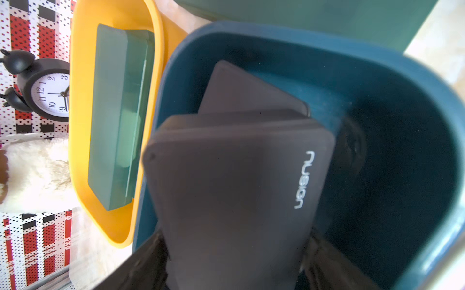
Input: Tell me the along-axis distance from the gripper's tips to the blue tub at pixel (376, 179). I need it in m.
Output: 0.03 m
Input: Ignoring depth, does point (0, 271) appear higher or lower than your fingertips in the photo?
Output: lower
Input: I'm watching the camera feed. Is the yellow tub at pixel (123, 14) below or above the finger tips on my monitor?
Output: above
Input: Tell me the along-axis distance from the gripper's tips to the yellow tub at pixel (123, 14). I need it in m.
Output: 0.17 m
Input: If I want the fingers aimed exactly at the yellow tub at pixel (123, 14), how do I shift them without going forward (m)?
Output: 0.13 m to the left, 0.13 m up
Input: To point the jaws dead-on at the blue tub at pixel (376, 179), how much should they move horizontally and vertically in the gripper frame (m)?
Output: 0.10 m to the right, 0.02 m up
